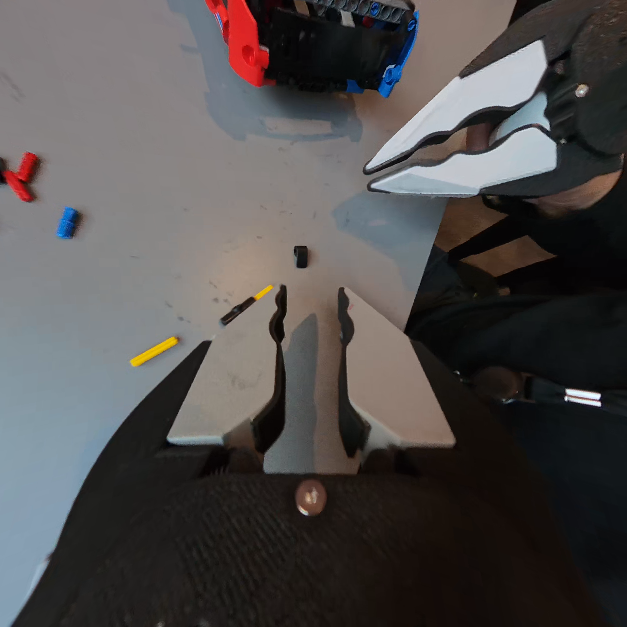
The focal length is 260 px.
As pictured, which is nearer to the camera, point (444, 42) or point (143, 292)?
point (143, 292)

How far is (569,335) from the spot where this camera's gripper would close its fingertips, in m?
0.186

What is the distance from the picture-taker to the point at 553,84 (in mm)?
146

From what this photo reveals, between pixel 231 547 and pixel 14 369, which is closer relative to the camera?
pixel 231 547

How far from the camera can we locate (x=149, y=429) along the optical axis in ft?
0.215

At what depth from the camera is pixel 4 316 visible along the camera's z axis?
12.4 centimetres

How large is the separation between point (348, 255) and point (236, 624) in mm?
192

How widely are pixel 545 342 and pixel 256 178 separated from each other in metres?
0.234

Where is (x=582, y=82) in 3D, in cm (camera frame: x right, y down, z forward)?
(13.8, -11.9, 13.5)

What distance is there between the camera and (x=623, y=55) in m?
0.131

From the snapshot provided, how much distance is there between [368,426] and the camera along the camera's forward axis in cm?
6.7

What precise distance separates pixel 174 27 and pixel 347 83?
4.84 inches

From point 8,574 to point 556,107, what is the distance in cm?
34.9

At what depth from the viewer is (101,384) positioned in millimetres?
134

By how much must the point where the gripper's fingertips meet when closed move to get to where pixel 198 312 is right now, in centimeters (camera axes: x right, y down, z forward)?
(-6.8, 1.4, 0.4)

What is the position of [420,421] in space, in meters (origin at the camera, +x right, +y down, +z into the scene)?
(0.027, 0.028, 0.068)

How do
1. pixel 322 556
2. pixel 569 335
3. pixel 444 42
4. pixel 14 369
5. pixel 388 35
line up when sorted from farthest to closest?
pixel 444 42 > pixel 569 335 > pixel 388 35 > pixel 14 369 > pixel 322 556

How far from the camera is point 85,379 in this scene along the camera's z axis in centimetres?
13.2

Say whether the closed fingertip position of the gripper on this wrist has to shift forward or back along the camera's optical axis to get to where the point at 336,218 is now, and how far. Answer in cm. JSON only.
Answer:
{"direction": "forward", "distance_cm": 5.2}

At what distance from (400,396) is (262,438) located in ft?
0.131

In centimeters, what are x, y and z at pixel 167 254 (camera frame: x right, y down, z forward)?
(-8.6, -3.5, 15.5)

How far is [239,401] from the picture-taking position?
0.072 meters

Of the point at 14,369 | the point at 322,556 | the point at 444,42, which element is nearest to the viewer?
the point at 322,556

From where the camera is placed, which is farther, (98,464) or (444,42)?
(444,42)

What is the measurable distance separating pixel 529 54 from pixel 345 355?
0.188m

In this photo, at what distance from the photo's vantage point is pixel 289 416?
0.547 ft

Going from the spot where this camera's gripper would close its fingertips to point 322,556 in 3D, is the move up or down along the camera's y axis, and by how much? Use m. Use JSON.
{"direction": "down", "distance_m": 0.054}
